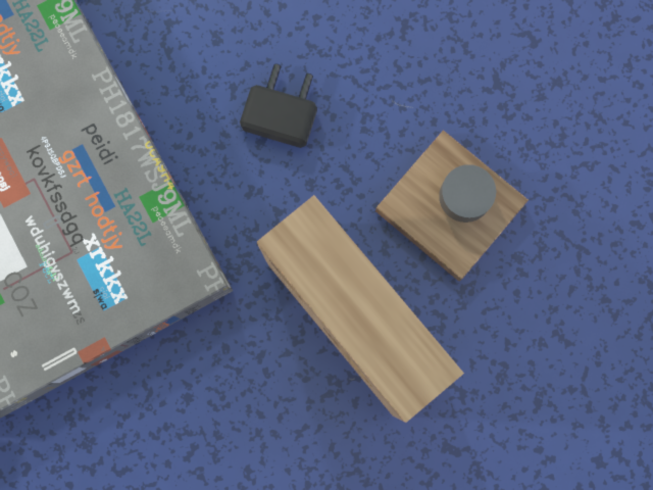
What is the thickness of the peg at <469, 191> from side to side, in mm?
29 millimetres
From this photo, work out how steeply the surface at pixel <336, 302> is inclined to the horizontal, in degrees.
0 deg
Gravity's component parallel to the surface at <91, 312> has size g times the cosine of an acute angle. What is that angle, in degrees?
90 deg
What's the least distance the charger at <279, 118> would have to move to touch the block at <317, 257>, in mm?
44 millimetres
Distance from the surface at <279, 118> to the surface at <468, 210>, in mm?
116 millimetres
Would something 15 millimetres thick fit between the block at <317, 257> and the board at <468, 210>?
Yes
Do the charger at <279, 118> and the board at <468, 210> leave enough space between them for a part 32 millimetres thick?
Yes
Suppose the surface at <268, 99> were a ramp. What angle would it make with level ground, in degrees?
0 deg
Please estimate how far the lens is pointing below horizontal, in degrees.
82 deg
